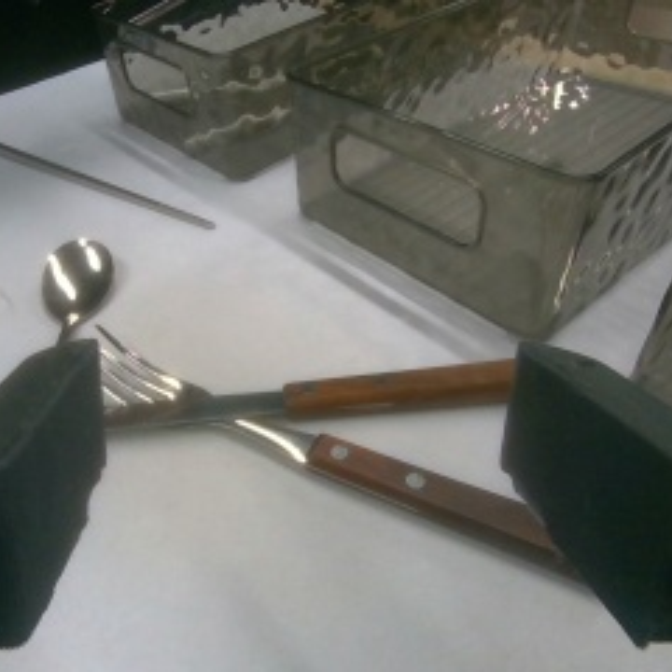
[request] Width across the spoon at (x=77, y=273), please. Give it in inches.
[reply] Best guess: 1.6 inches.
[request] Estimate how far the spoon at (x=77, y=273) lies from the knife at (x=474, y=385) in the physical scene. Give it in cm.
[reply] Straight line: 19.1 centimetres.
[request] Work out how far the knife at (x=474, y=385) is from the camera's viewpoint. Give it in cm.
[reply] Its depth is about 22.4 centimetres.
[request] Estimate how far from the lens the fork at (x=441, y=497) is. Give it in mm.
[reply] It's about 192 millimetres away.
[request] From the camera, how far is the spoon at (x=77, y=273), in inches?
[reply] Approximately 11.8 inches.
